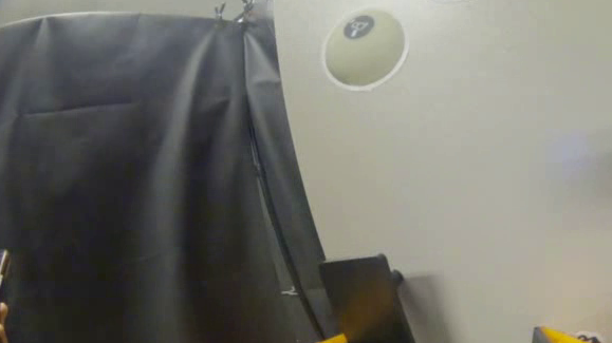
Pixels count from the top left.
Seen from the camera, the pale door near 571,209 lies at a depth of 9.5 centimeters.
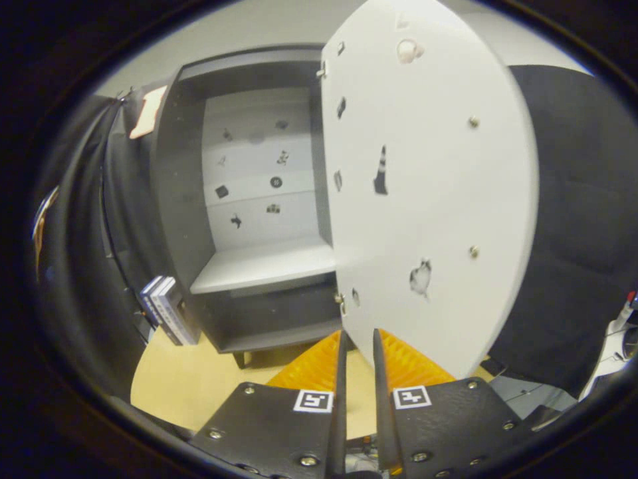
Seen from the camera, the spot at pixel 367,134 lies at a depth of 24.8 centimeters.
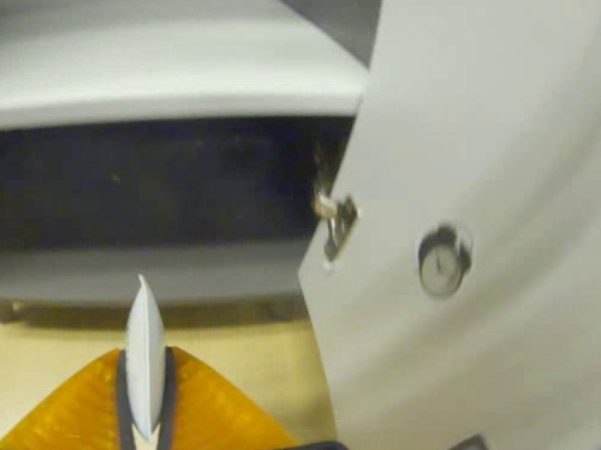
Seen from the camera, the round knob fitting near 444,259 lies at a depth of 16.9 centimeters.
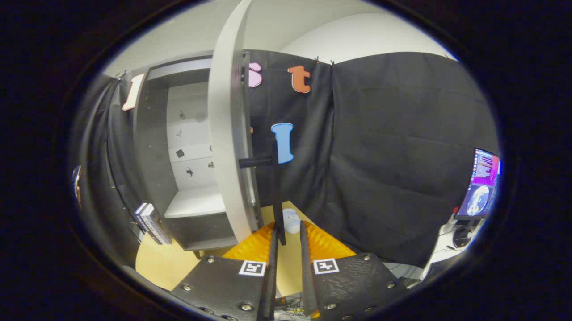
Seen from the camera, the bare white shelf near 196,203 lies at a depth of 47.9 centimeters.
